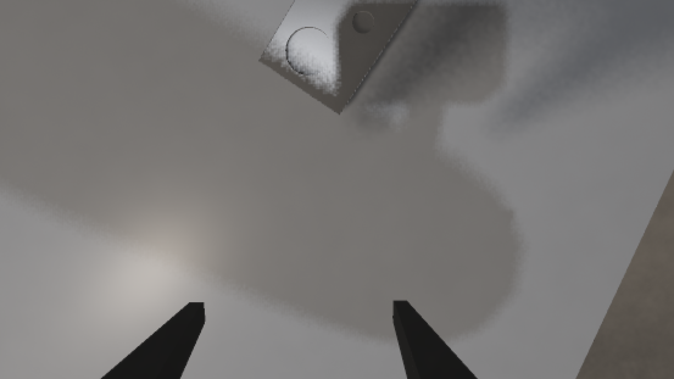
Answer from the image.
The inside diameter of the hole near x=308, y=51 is 23 millimeters.
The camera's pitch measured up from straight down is 17 deg.
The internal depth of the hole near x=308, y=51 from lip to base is 4 millimeters.
